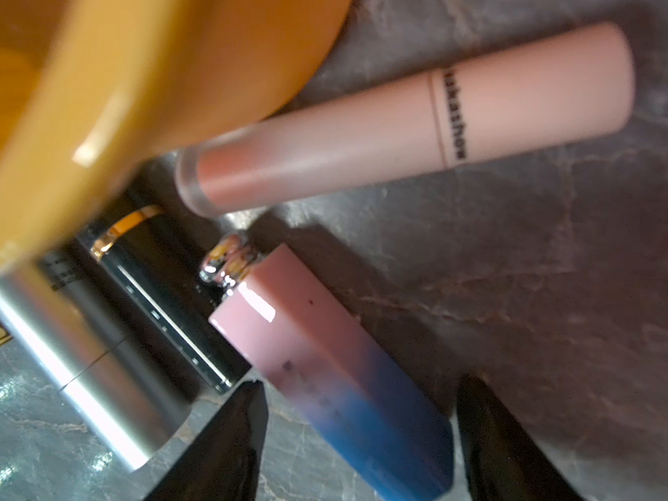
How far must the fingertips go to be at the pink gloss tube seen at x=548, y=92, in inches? 3 in
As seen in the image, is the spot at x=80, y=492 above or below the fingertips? below
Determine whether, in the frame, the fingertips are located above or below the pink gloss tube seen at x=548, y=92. below
